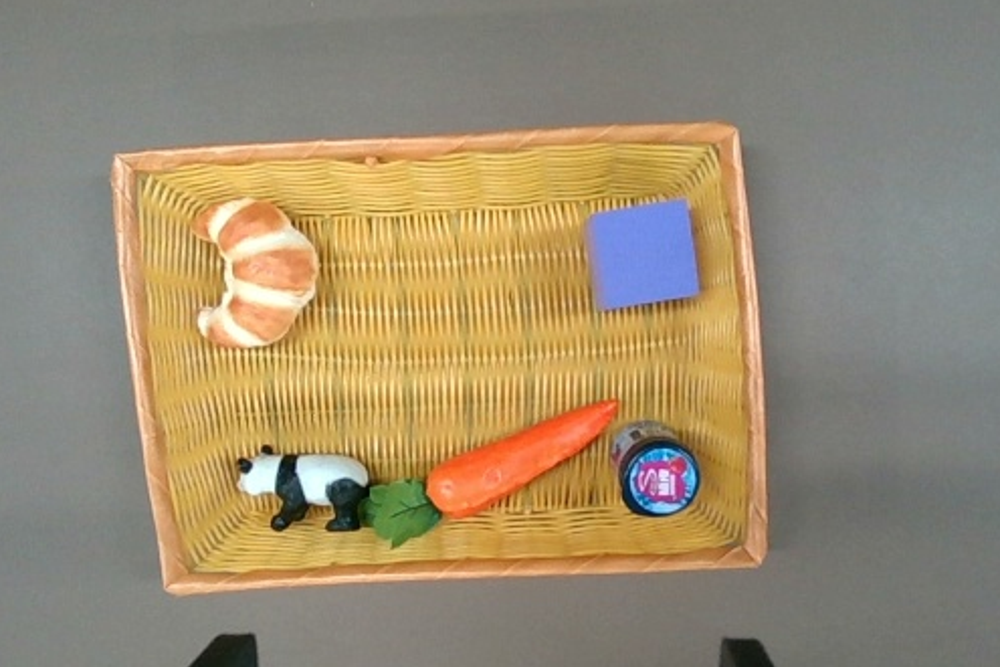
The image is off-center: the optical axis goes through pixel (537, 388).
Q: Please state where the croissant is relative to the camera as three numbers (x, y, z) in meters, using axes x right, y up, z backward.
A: (-0.168, 0.079, -0.496)
